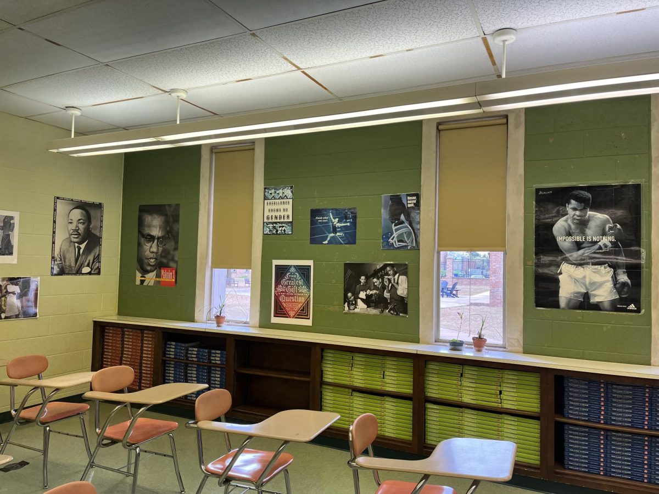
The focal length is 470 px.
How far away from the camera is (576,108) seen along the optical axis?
3.86 meters

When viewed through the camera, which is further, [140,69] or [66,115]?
[66,115]

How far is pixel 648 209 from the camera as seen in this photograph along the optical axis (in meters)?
3.62

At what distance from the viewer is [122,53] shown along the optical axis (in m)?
3.33

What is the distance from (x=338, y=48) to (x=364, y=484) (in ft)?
10.5

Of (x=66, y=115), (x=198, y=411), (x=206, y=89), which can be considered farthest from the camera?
(x=66, y=115)

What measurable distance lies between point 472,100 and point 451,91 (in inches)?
5.6

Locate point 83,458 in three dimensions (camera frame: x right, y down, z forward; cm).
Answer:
(-209, 179, 401)

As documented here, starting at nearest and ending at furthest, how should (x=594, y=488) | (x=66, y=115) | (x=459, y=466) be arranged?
(x=459, y=466) < (x=594, y=488) < (x=66, y=115)

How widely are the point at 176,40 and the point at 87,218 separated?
3.33m

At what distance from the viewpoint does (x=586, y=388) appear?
3.53 meters

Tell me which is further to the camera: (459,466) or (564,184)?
(564,184)

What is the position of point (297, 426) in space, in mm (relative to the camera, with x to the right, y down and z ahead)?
(-181, 1014, 2664)

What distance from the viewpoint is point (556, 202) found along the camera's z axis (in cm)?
391

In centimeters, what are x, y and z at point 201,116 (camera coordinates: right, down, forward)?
(-133, -135, 491)

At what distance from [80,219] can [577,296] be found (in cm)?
529

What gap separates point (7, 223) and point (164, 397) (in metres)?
3.04

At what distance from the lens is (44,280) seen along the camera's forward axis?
17.0ft

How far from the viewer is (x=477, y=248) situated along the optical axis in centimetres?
420

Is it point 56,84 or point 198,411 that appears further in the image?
point 56,84

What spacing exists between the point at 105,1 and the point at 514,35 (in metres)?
2.43

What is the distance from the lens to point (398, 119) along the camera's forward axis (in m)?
3.24

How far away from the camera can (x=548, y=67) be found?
11.5ft
